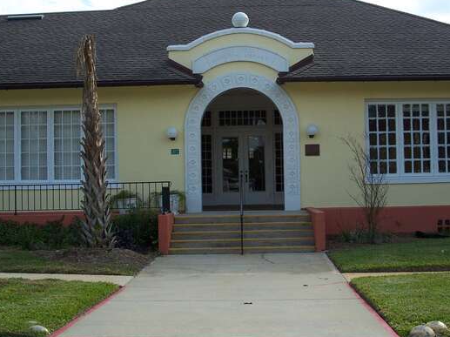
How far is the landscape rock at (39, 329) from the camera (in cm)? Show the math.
Edge pixels: (29, 328), (49, 332)
Actual size ~ 22.9 cm
Size in pixels = sqrt((49 - 29)**2 + (332 - 328)**2) = 20 px
Focal length ~ 740 px
Distance = focal length * actual size / size in pixels = 740 * 22.9 / 20 = 847.3 cm
